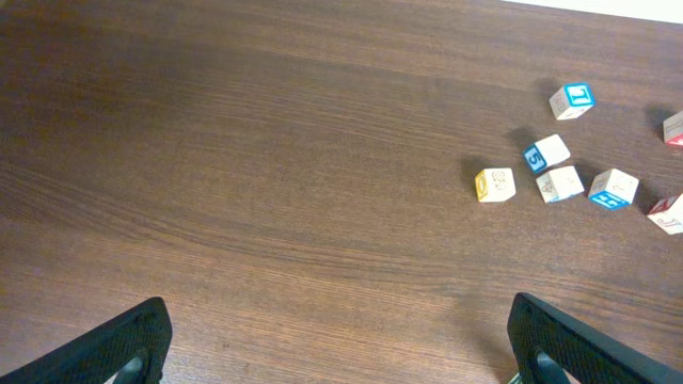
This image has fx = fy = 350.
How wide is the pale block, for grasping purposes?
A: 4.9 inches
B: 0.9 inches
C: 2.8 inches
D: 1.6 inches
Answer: D
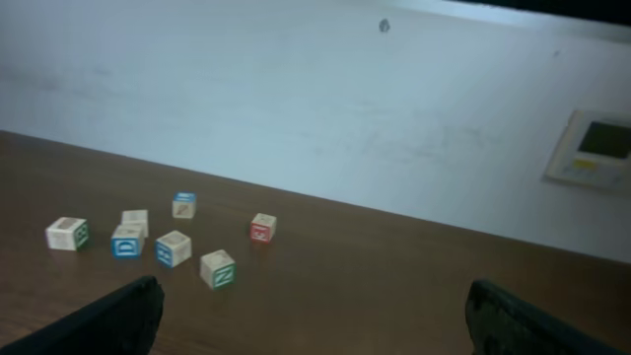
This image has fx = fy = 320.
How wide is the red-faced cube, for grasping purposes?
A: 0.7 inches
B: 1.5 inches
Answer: B
